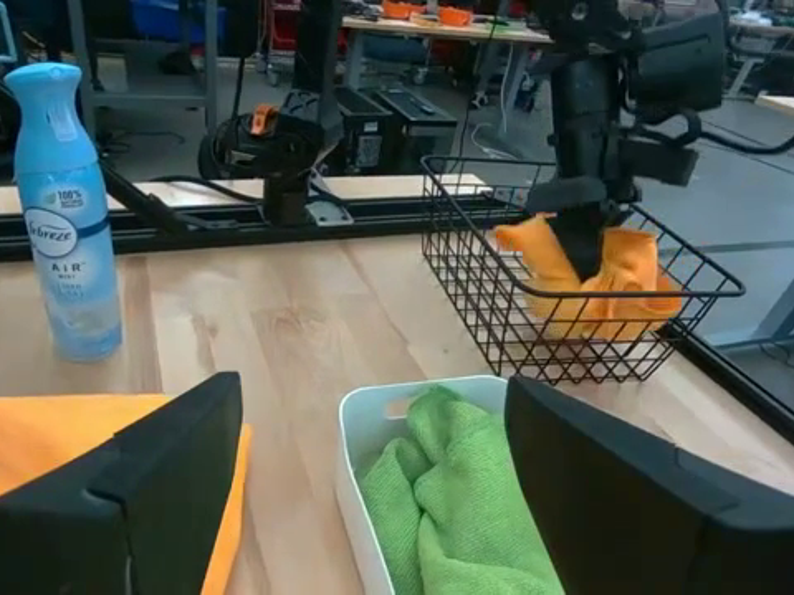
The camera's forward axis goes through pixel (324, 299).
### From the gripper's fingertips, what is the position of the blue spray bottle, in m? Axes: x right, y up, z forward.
(-0.195, 0.106, 0.254)

